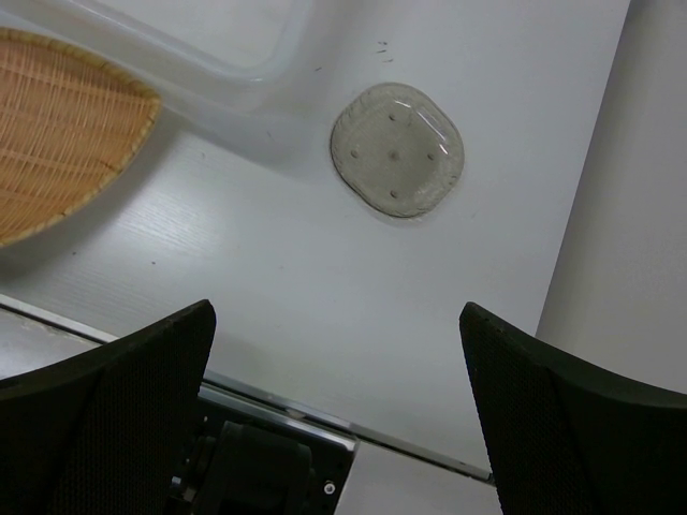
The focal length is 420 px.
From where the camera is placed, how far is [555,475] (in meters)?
0.078

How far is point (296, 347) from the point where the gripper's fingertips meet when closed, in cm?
29.5

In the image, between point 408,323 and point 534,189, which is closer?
point 408,323

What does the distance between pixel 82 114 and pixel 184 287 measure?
0.191 metres

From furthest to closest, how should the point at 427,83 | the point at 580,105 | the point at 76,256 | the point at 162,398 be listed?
the point at 580,105 > the point at 427,83 > the point at 76,256 > the point at 162,398

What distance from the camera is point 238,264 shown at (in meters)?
0.427

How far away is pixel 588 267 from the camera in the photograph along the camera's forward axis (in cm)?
50.3

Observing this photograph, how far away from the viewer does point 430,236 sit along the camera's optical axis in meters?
0.476

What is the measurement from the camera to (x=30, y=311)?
379 mm

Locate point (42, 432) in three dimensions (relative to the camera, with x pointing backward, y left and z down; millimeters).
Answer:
(-67, 50, 29)

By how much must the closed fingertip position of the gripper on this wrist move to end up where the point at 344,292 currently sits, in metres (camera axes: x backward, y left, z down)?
(-0.298, 0.004, 0.021)

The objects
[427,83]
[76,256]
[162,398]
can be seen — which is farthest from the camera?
[427,83]

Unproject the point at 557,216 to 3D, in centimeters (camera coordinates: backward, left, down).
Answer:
(-51.6, -25.2, -4.7)

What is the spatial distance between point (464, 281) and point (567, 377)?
40.8 centimetres

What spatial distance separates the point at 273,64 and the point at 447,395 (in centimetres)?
40.7

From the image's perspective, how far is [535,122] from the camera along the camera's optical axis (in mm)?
526

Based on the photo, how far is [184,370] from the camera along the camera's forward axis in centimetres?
12.1

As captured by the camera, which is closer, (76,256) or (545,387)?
(545,387)

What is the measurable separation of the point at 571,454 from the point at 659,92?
599 millimetres

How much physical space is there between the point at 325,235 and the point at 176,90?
0.705 feet

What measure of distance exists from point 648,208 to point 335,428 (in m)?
0.428

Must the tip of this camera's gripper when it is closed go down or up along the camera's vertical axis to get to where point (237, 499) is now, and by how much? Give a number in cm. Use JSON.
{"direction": "down", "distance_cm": 13.5}

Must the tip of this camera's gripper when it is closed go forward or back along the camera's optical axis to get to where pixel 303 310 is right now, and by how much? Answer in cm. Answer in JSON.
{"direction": "forward", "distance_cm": 28.6}

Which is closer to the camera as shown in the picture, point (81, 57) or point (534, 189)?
point (81, 57)

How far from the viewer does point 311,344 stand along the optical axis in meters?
0.433

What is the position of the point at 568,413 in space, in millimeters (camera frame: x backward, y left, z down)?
(-73, -38, 28)

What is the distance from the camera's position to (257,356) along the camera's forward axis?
42.0 centimetres
